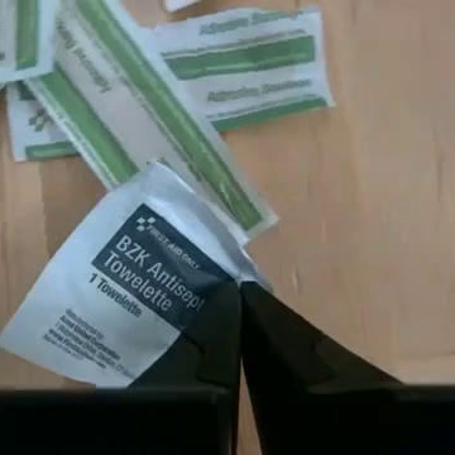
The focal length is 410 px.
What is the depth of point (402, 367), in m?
0.098
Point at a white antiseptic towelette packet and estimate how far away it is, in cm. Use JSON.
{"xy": [151, 253], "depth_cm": 9.4}
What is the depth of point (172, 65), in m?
0.092
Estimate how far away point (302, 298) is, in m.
0.096
